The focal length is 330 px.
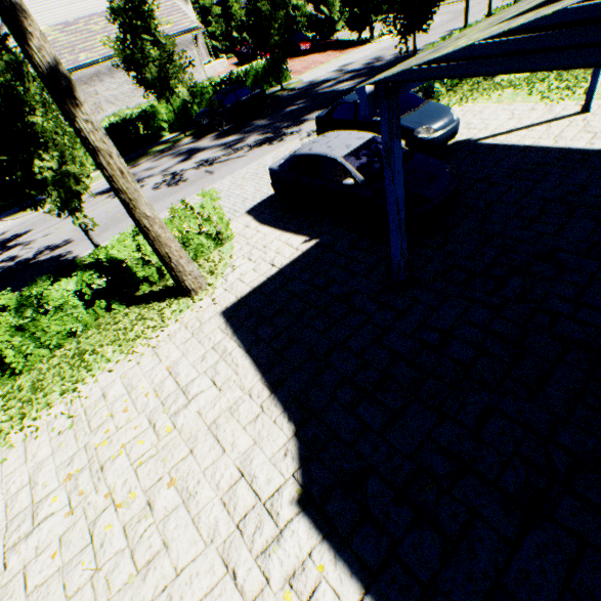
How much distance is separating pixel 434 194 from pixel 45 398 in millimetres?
8590

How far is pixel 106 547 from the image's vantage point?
4.06 m

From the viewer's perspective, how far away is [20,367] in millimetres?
6864

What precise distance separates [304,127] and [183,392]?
14.0 m

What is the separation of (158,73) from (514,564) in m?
22.7

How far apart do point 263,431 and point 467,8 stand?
23.4 meters

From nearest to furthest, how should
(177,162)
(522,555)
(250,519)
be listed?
(522,555) < (250,519) < (177,162)

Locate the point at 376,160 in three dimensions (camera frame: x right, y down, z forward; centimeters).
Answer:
(168, -312, 729)

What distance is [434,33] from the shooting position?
2519cm

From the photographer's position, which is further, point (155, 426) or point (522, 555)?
point (155, 426)

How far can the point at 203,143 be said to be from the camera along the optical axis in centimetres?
1834

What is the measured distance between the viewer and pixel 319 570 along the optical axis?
3.37 meters

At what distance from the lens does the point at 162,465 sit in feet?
15.4

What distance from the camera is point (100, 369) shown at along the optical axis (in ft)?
21.5

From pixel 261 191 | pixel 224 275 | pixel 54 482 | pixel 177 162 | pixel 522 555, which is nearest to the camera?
pixel 522 555

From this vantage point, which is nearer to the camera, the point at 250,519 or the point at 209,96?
the point at 250,519

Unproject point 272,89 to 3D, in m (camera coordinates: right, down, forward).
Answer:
(-2.11, -16.04, 24.92)

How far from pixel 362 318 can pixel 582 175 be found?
6065 mm

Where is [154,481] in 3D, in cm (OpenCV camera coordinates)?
(-203, 251, 453)

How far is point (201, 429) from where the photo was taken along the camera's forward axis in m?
4.95

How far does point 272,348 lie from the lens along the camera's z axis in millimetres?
5778

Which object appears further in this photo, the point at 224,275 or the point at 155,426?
the point at 224,275

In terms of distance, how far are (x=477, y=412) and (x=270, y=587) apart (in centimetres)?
306
